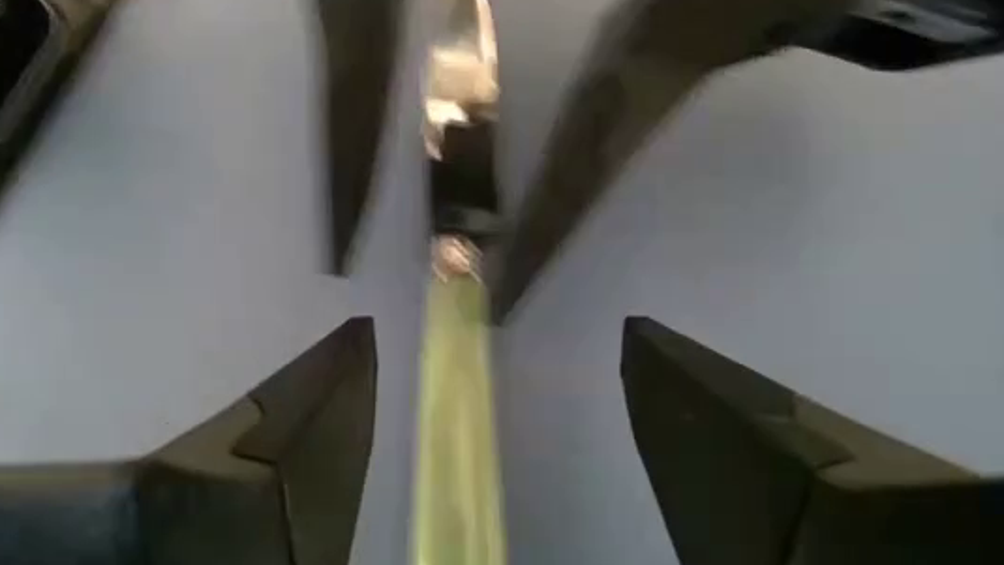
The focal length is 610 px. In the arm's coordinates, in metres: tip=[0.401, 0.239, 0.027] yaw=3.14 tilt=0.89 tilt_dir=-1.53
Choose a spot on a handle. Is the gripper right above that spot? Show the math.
Handle: at (458, 391)
Going straight down, the gripper lands at: (493, 397)
Error right in the image ≈ -0.008 m
Error up in the image ≈ 0.001 m
Image right, in the arm's axes = (cos(yaw), sin(yaw)) = (cos(3.14), sin(3.14)) = (-1.000, 0.002)
Image up, in the arm's axes = (-sin(yaw), cos(yaw)) = (-0.002, -1.000)
Move = error right × image right + error up × image up = -0.008 × (-1.000, 0.002) + 0.001 × (-0.002, -1.000) = (0.008, -0.001) m
New position = tip + move = (0.401, 0.239) + (0.008, -0.001) = (0.409, 0.238) m
Distance to move = √(0.008² + (-0.001)²) = 0.008 m
Lined up (within 0.02 m)? 0.008 < 0.02, so yes
